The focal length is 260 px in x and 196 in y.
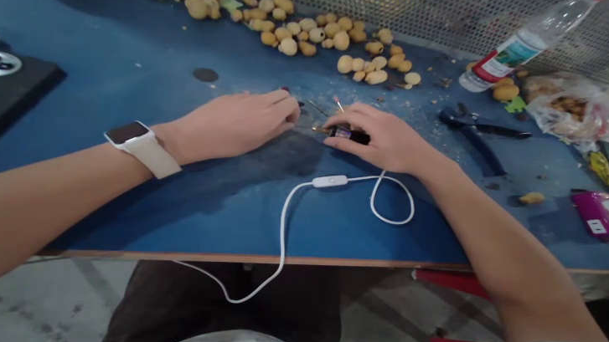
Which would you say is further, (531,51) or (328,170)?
(531,51)

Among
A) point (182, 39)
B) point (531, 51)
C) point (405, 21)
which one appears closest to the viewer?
point (182, 39)

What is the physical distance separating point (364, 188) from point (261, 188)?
0.431 feet

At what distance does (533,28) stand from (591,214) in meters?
0.408

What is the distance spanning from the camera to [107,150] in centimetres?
22.1

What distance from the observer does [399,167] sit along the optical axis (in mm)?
310

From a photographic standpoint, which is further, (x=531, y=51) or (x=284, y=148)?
(x=531, y=51)

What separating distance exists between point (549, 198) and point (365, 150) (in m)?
0.363

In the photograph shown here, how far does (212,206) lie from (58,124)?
208 millimetres

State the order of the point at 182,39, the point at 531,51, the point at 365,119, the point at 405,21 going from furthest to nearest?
the point at 405,21 > the point at 531,51 > the point at 182,39 > the point at 365,119

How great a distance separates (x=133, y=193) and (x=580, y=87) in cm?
84.3

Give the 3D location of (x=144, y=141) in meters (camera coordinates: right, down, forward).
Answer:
(-0.130, -0.031, 0.216)

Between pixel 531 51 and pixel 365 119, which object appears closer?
pixel 365 119

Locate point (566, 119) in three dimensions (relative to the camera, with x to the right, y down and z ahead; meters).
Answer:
(0.505, -0.130, 0.503)

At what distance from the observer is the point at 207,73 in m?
0.369

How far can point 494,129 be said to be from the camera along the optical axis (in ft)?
1.547

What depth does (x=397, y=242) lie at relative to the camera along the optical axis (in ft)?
0.998

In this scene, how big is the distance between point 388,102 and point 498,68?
8.99 inches

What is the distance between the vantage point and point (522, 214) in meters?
0.390

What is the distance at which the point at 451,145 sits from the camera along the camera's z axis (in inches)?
16.95

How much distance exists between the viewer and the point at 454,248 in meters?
0.319

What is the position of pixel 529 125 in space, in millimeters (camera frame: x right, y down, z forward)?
(459, -122, 533)

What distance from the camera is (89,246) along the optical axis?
0.232 meters
